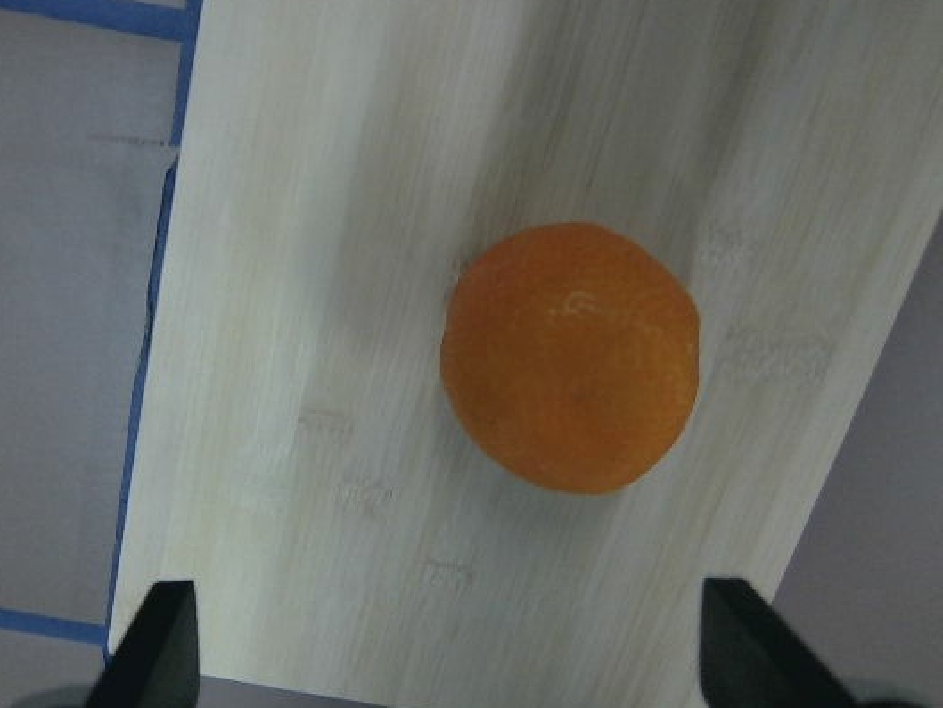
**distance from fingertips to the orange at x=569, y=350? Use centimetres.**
about 7 cm

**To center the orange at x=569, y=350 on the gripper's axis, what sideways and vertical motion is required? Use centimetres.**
right by 3 cm; up by 4 cm

